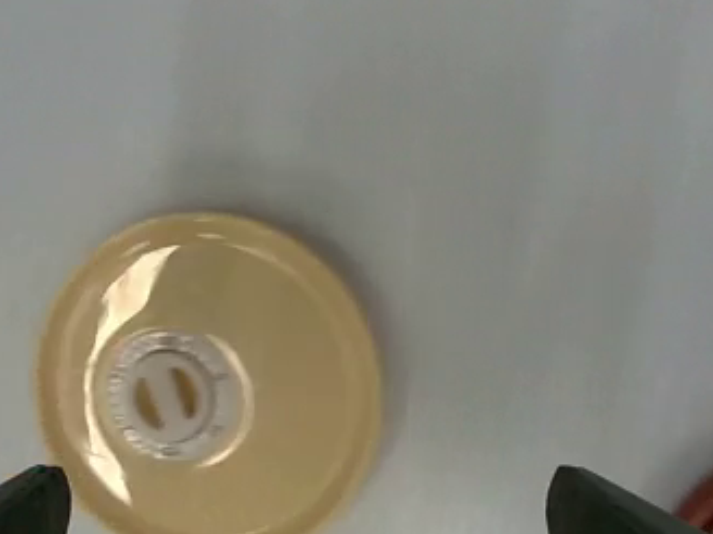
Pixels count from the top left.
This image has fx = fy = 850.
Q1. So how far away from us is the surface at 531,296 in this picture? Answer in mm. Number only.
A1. 262

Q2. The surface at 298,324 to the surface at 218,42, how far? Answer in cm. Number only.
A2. 9.0

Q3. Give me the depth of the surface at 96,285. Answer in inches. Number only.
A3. 10.6

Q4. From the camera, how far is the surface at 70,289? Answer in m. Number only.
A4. 0.268

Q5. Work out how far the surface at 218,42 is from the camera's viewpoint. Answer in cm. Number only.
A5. 27.0

